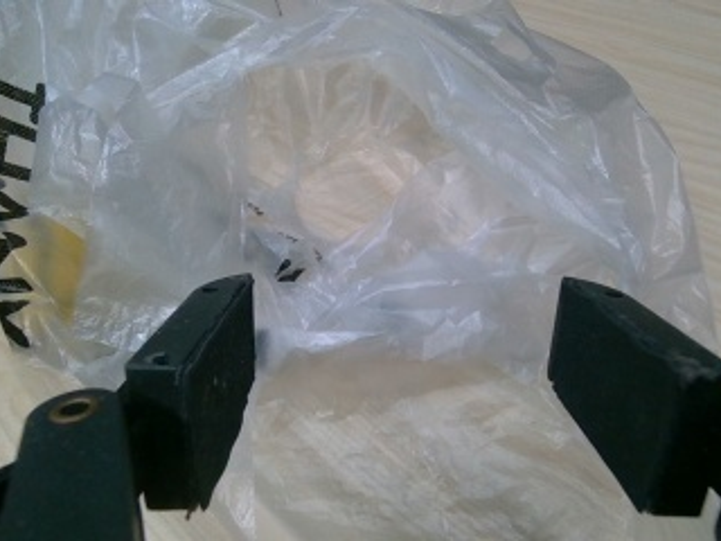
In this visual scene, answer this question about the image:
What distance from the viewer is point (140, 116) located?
166 mm

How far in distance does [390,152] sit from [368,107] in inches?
1.08

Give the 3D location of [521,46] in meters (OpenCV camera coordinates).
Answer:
(0.064, -0.089, 0.194)

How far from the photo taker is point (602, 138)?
0.18m

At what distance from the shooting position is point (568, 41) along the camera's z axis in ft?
0.99

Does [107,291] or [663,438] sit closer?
[663,438]

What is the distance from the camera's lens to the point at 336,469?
0.17 m

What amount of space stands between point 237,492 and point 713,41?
13.78 inches

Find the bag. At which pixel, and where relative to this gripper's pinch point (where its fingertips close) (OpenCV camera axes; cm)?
(386, 204), offset (0.5, -3.8, 12.4)

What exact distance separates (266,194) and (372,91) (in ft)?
0.26

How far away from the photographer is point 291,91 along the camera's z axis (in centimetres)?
25.8

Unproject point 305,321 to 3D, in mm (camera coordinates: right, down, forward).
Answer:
(-20, 18, 177)

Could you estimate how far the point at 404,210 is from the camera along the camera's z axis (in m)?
0.21

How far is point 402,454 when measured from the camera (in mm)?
171

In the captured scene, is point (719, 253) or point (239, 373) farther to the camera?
point (719, 253)

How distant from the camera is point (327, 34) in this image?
19.4 cm

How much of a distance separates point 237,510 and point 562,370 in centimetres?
12.3

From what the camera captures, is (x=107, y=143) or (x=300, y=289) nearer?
(x=107, y=143)
